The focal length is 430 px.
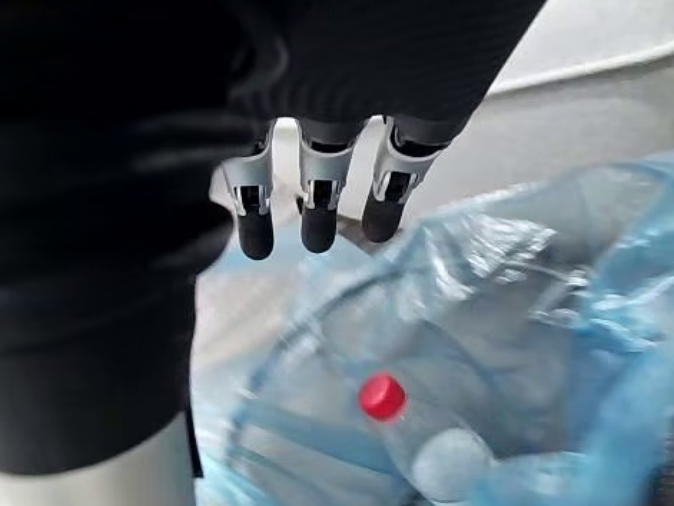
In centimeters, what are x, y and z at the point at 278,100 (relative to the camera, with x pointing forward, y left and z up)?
(7.3, 1.0, 2.5)

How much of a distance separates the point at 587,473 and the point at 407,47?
160 mm

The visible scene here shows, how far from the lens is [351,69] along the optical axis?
0.229 feet

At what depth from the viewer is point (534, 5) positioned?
67mm

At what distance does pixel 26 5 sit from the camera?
0.040 m

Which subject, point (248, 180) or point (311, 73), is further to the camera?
point (248, 180)

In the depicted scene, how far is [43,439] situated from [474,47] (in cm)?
8.2

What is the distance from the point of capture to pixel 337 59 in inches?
2.63

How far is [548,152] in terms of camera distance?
0.327 m

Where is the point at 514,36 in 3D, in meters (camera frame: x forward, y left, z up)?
(0.073, -0.027, 0.034)

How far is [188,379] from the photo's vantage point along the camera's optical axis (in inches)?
2.56

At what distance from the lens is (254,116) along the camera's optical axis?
69mm

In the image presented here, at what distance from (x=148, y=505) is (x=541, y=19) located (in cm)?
32.1

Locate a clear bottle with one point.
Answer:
[432, 449]

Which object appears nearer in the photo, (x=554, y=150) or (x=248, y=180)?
(x=248, y=180)

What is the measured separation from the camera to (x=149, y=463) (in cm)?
5.7

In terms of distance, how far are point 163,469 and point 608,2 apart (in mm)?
318

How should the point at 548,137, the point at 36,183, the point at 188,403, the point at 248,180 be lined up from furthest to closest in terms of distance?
the point at 548,137, the point at 248,180, the point at 188,403, the point at 36,183
